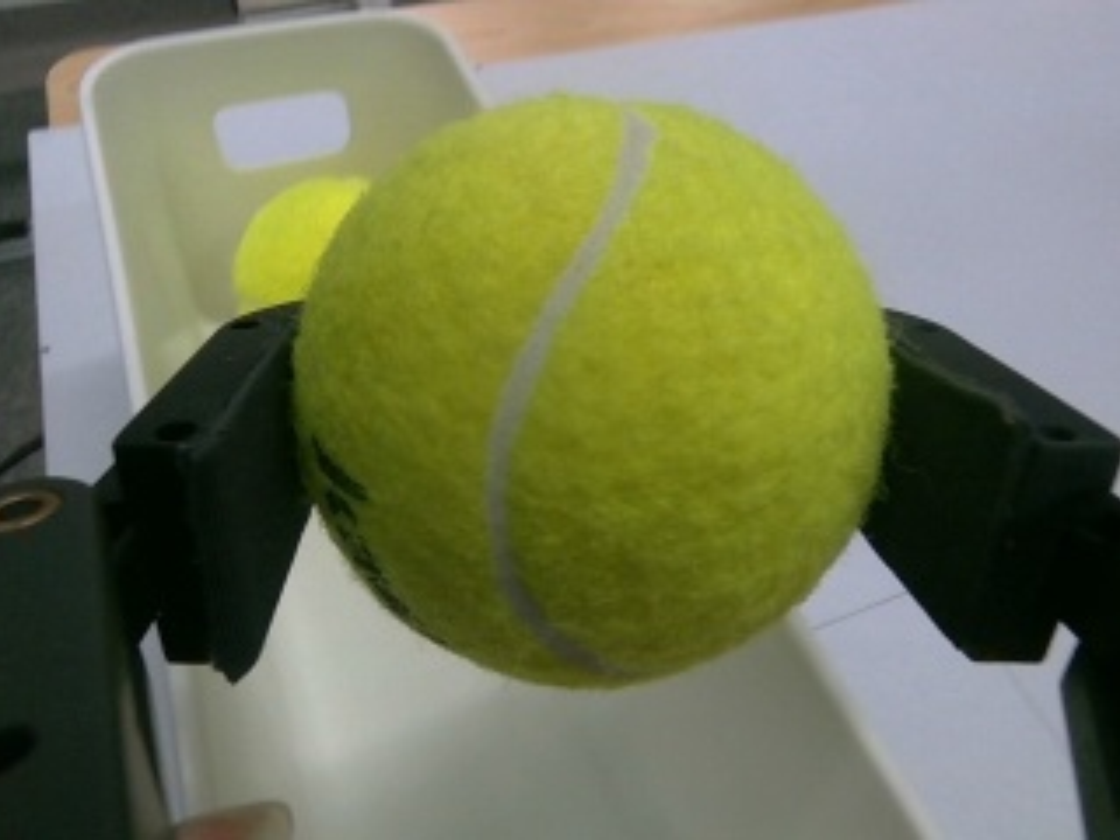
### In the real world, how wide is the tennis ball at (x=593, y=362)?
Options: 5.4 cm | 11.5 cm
5.4 cm

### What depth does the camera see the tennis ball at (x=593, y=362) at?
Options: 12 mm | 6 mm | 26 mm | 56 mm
56 mm

